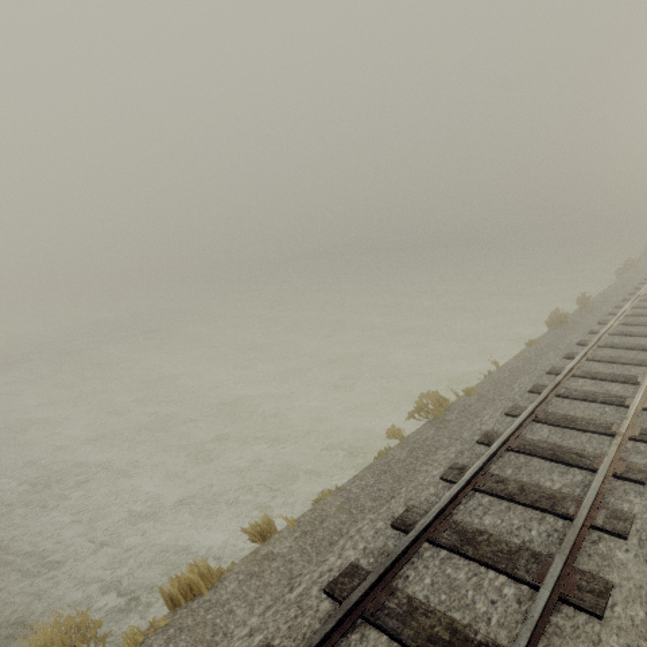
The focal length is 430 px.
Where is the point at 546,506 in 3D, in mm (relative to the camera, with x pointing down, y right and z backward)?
(2552, 3087, -5857)

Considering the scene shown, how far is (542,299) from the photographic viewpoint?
2627cm

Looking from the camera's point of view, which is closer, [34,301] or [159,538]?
[159,538]

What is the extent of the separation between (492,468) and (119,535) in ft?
22.0

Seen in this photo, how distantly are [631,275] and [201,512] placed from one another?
2641cm

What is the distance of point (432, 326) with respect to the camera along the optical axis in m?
22.6

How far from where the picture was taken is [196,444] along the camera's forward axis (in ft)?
36.7

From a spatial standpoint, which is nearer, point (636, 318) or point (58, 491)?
point (58, 491)

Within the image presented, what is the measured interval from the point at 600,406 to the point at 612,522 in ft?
13.1

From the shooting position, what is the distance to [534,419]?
8412 millimetres

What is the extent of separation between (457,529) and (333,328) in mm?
19051

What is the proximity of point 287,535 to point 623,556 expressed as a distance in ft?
13.9

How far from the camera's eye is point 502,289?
31.5 metres

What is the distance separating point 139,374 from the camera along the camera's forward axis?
1827 cm

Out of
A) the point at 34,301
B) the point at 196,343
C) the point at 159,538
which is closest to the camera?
the point at 159,538

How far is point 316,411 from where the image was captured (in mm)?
12827

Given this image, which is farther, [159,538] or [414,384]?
[414,384]

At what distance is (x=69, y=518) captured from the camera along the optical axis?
8219 mm

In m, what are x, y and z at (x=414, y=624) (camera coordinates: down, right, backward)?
(3.11, 0.94, -4.24)

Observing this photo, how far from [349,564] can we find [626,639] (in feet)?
9.28

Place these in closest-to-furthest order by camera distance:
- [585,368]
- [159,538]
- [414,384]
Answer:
[159,538] < [585,368] < [414,384]

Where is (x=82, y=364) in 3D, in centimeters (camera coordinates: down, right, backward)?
(207, -1165, -2058)
